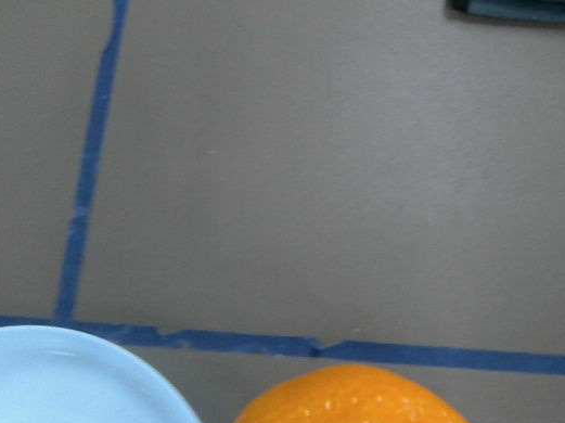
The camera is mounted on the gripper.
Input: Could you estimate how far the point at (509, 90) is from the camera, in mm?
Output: 287 millimeters
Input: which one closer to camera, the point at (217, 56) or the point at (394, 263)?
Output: The point at (394, 263)
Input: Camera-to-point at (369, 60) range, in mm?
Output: 295 millimeters
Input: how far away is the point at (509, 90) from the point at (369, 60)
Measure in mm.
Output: 83 millimeters
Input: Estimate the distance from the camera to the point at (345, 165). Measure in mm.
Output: 275 millimeters
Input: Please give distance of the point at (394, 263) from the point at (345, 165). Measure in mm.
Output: 60 millimeters
